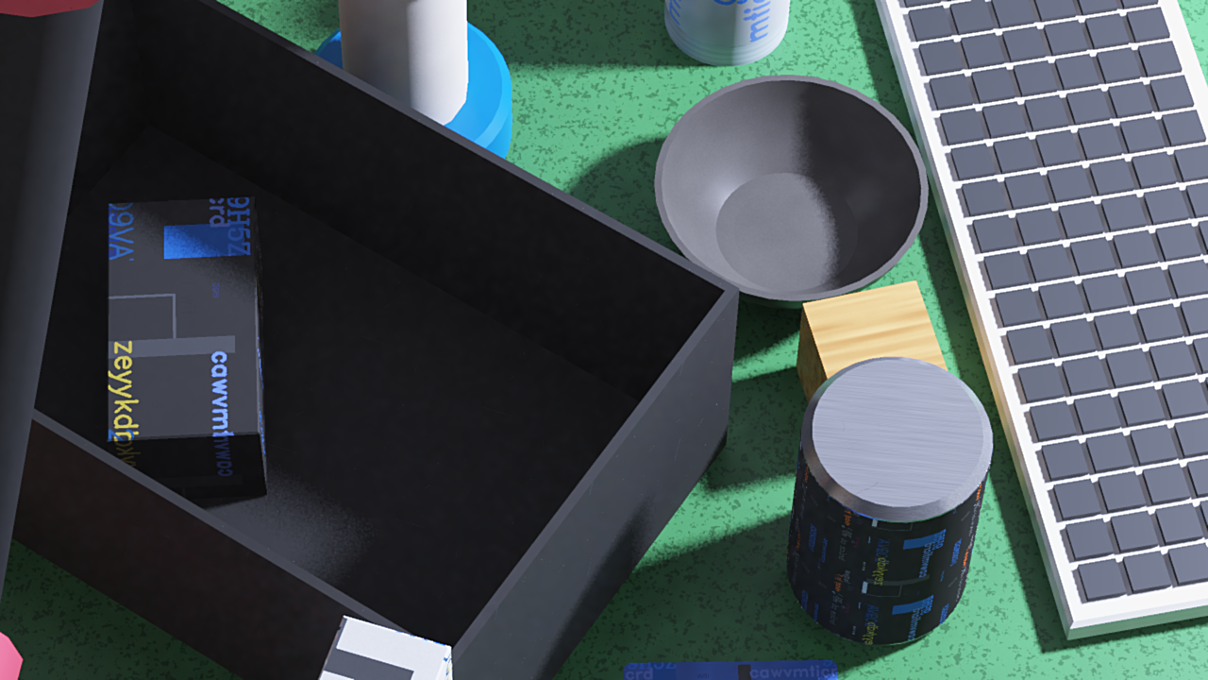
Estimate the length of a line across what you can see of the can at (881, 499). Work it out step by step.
Real size ≈ 7.2 cm
Opposite edges: (794, 485), (979, 516)
Size in pixels = √((979 − 794)² + (516 − 485)²) = 188 px
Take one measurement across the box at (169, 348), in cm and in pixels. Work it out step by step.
Real size ≈ 6.3 cm
Opposite edges: (106, 350), (262, 347)
Size in pixels = √((262 − 106)² + (350 − 347)²) = 156 px
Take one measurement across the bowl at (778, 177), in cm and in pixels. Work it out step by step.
Real size ≈ 11.2 cm
Opposite edges: (687, 110), (895, 264)
Size in pixels = √((895 − 687)² + (264 − 110)²) = 259 px
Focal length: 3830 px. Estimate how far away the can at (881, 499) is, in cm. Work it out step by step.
Depth = focal length × real size / size in pixels = 3830 × 7.2 / 188 = 146.7 cm
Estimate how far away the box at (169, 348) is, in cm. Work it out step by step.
Depth = focal length × real size / size in pixels = 3830 × 6.3 / 156 = 154.7 cm
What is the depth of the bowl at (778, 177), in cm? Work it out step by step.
Depth = focal length × real size / size in pixels = 3830 × 11.2 / 259 = 165.6 cm
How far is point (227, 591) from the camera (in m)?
1.475
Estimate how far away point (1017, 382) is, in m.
1.600
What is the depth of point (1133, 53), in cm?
169.1
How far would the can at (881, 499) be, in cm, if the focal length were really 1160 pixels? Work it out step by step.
Depth = focal length × real size / size in pixels = 1160 × 7.2 / 188 = 44.4 cm
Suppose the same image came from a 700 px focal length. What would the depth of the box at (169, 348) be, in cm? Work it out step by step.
Depth = focal length × real size / size in pixels = 700 × 6.3 / 156 = 28.3 cm
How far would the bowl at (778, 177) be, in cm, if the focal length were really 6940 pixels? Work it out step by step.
Depth = focal length × real size / size in pixels = 6940 × 11.2 / 259 = 300.1 cm
